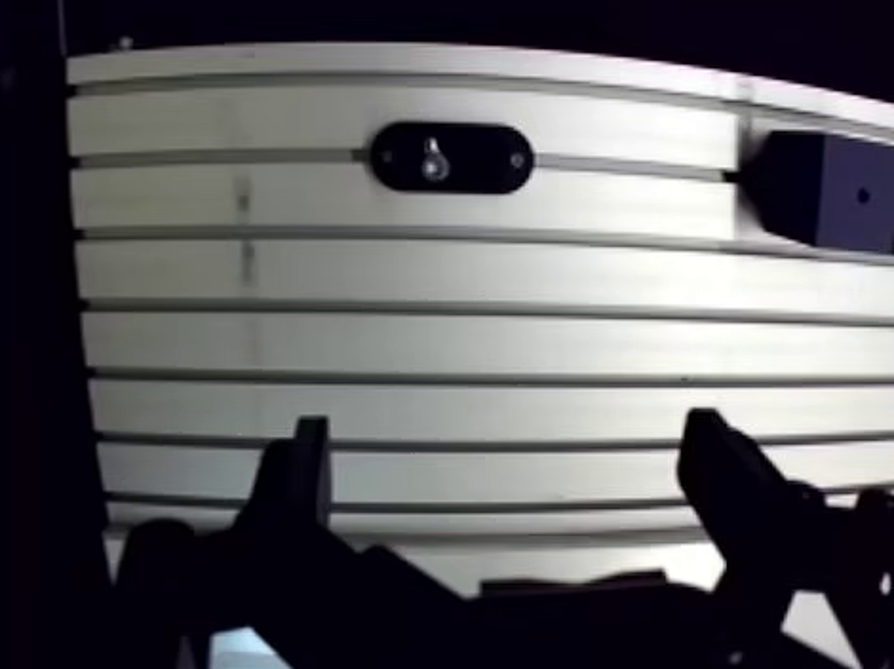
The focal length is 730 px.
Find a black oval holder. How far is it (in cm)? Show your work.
Location: (482, 160)
Endpoints: (366, 157), (535, 157)
Apparent size = 535 - 366 = 169 px
Real size: about 10.8 cm
Depth = focal length * real size / apparent size = 730 * 10.8 / 169 = 46.7 cm
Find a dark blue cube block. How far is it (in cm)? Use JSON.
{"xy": [834, 189], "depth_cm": 39.2}
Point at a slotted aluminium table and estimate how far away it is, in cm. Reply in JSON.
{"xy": [529, 344], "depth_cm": 49.6}
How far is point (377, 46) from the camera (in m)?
0.439
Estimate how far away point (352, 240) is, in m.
0.475
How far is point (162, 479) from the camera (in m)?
0.524
